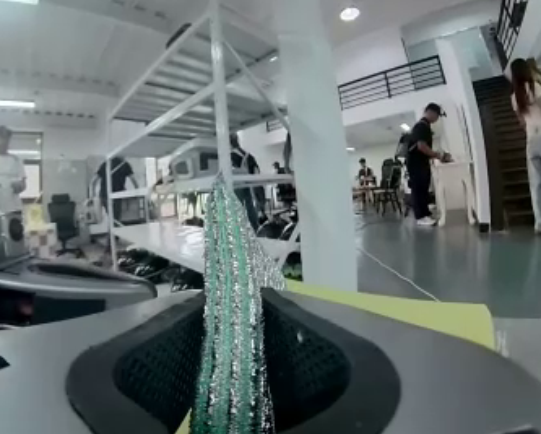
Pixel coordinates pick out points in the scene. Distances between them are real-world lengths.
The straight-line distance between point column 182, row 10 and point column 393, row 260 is 3.14 m.
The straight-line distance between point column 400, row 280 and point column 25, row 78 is 5.10 m.
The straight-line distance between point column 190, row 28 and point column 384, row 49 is 6.56 m.
